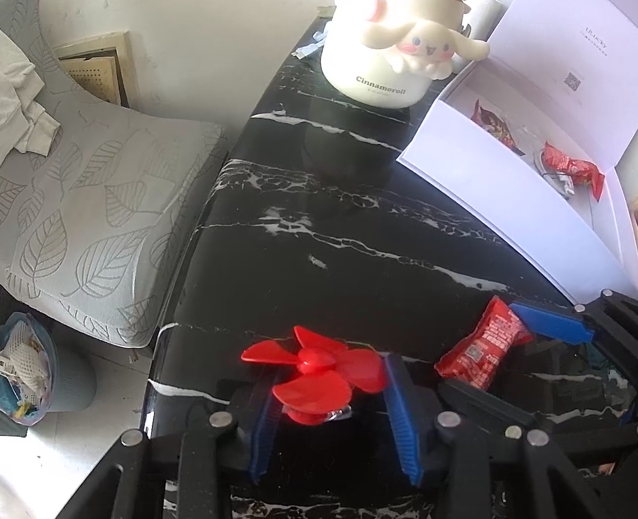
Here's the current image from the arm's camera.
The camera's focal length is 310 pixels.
Which is nearer to the camera, would you say: the point at (213,312) or the point at (123,97)?
Answer:
point at (213,312)
Which is nearer to the camera, would you say: the point at (322,82) or the point at (397,178)?
Answer:
point at (397,178)
Which is nearer to the camera, would you say: the point at (248,470) or the point at (424,151)?
Answer:
point at (248,470)
Work out how far the point at (338,227) is from the camera's viewpoint. Answer in inches.
Answer:
6.5
Estimate the real-world distance between the point at (213,312) and the point at (123,97). Answer in inches.
Answer:
30.1
